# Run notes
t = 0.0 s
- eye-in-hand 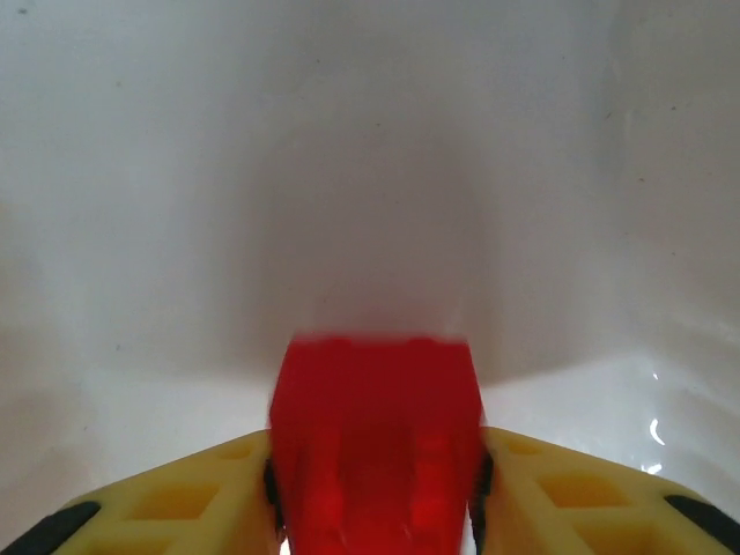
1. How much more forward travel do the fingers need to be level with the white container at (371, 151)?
2.6 centimeters
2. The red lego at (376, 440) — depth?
7.8 centimeters
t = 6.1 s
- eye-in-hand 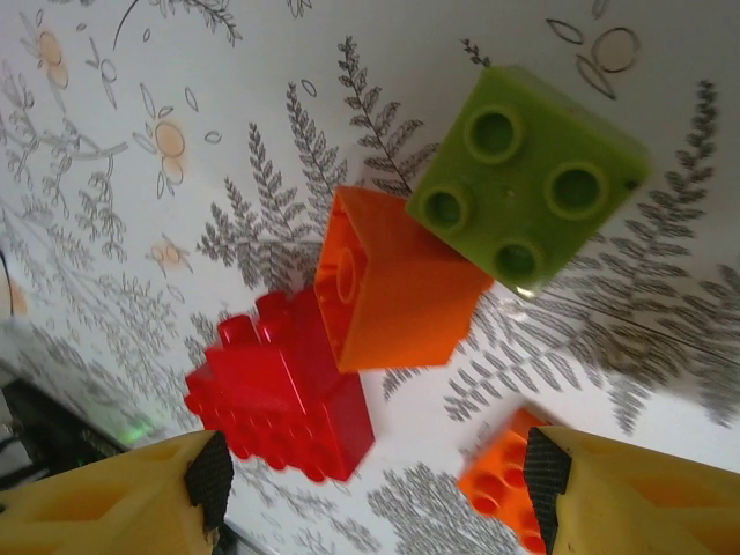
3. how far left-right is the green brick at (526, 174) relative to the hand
right: 2.5 centimeters
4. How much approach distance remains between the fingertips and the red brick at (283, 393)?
2.4 centimeters
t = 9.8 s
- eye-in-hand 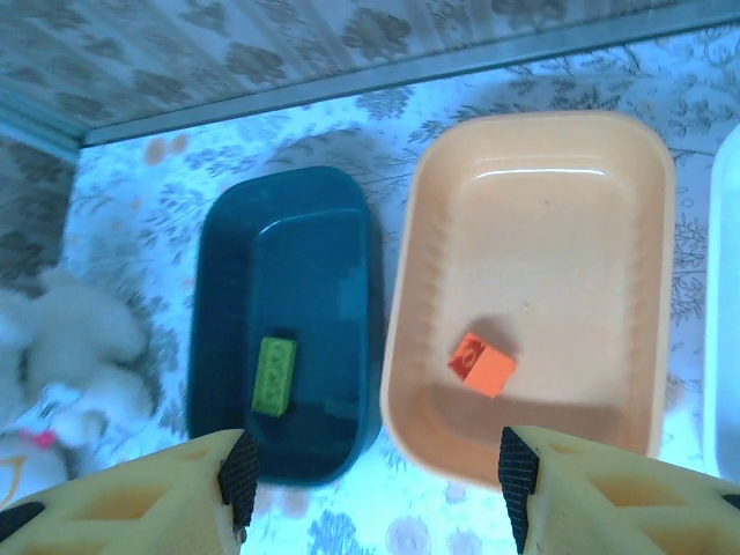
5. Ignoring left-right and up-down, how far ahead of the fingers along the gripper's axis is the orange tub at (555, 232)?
25.1 centimeters
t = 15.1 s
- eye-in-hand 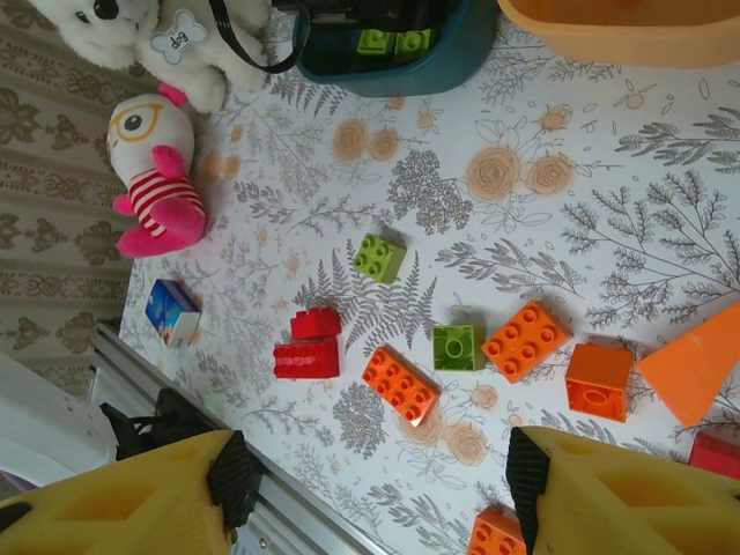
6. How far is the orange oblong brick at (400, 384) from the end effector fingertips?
26.1 centimeters
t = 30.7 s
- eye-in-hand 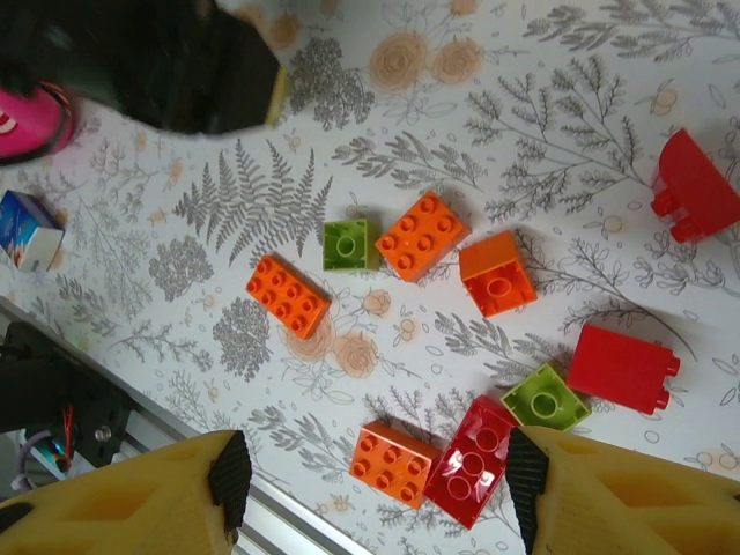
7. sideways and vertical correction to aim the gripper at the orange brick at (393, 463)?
right: 1.2 centimeters, down: 14.1 centimeters
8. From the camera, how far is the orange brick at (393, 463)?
26.6 centimeters
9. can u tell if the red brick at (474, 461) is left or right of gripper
right
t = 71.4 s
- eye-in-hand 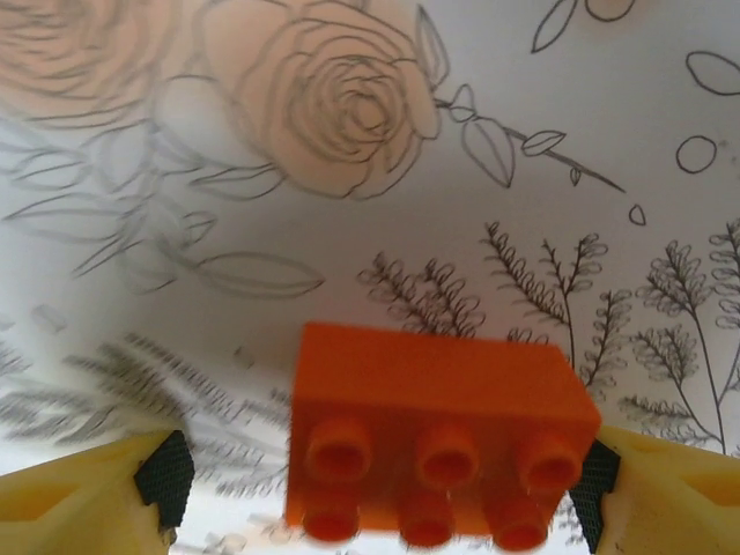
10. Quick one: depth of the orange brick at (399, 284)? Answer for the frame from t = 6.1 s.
9.1 centimeters
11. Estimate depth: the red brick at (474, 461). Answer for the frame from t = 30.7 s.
24.4 centimeters
